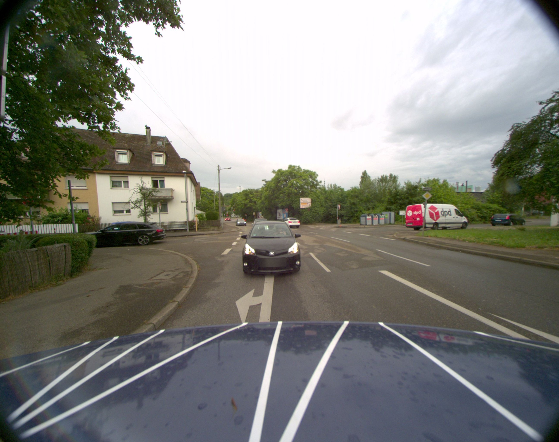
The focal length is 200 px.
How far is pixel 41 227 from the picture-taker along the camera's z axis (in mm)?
16650

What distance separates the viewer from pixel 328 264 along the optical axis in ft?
22.8

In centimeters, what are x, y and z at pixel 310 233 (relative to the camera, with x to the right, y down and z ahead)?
(289, 103, 1899)

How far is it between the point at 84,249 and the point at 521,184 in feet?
64.1

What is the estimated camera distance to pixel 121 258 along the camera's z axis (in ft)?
26.7

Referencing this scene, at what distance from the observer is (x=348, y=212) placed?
125 feet

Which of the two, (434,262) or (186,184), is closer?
(434,262)

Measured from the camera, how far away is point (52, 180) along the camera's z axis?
17.5 ft

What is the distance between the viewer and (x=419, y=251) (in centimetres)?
935

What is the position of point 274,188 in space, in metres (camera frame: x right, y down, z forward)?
(-1.13, -6.84, 39.19)

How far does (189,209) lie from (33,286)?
68.3ft

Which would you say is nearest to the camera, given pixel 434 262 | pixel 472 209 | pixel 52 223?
pixel 434 262

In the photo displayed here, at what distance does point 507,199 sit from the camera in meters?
12.1

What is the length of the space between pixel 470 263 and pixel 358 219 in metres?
30.6

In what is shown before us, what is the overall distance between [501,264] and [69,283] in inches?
522

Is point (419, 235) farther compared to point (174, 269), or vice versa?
point (419, 235)

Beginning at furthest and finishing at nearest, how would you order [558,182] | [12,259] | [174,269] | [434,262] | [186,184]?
[186,184], [558,182], [434,262], [174,269], [12,259]

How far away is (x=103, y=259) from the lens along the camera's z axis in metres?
8.17

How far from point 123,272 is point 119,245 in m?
7.52

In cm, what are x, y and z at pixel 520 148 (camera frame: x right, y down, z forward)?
(1341, -416, 1096)

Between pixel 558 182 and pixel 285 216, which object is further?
pixel 285 216

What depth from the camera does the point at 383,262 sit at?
23.6ft

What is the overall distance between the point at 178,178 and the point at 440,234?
26.1m
